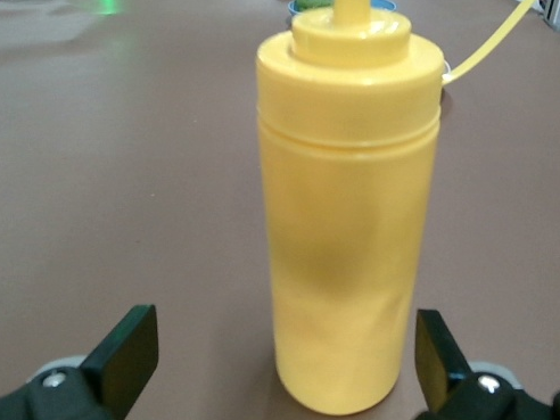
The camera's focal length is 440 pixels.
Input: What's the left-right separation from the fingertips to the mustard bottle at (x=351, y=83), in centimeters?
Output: 1.9 to the right
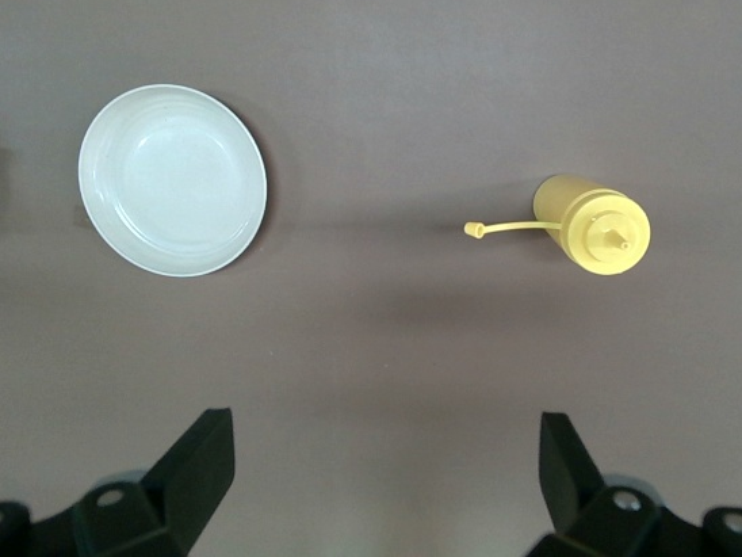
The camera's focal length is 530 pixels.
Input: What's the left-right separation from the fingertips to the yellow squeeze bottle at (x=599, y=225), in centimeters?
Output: 14.0 to the right
